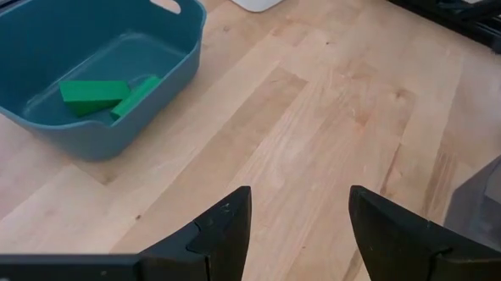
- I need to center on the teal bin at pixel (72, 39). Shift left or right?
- Left.
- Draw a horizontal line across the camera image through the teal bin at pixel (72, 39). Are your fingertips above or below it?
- Below.
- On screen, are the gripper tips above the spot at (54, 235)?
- Yes.
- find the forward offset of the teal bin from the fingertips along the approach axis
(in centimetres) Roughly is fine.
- 23 centimeters.
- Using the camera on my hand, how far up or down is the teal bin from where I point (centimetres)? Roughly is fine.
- 7 centimeters up.
